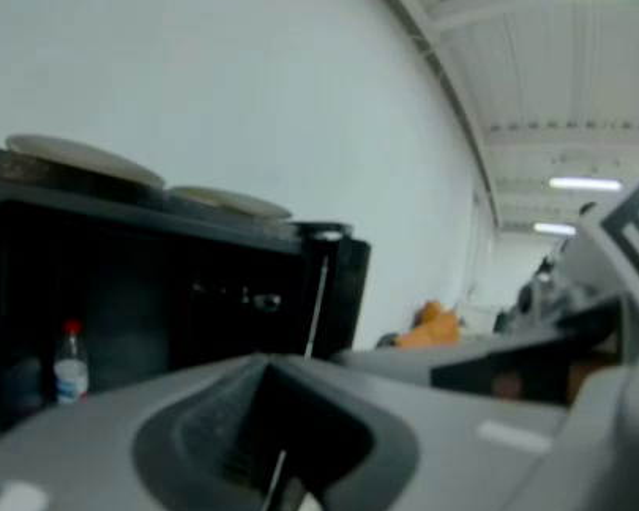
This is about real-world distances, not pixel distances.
point-to-point distance the spot at <316, 87>–the spot at <404, 216> - 845 mm
range to the spot at <425, 103> - 1518 mm
the spot at <316, 87> vs the spot at <79, 160> nearer - The spot at <79, 160>
depth reading for the spot at <404, 216> - 1327 mm
measured distance the spot at <79, 160> to the spot at <89, 179> - 15 mm
